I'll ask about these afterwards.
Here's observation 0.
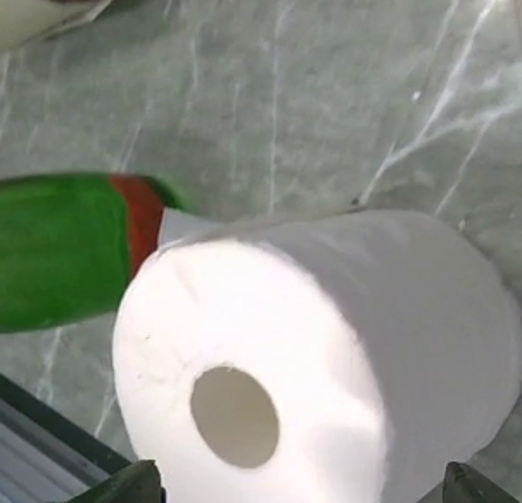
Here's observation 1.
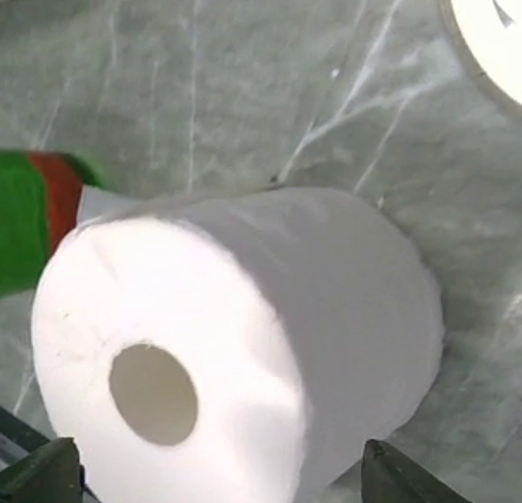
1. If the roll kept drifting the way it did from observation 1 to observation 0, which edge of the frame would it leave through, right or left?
right
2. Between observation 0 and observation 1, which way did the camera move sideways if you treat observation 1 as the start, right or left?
left
